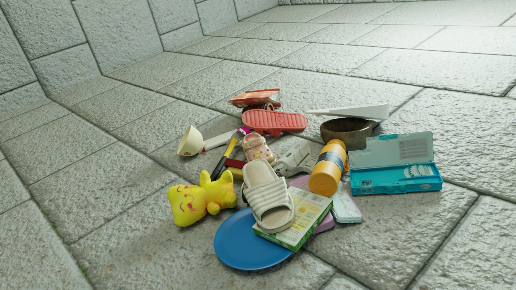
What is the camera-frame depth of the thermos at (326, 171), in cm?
103.4
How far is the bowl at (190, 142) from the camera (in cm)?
136.3
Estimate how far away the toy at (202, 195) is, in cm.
105.3
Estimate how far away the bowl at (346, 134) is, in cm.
118.7
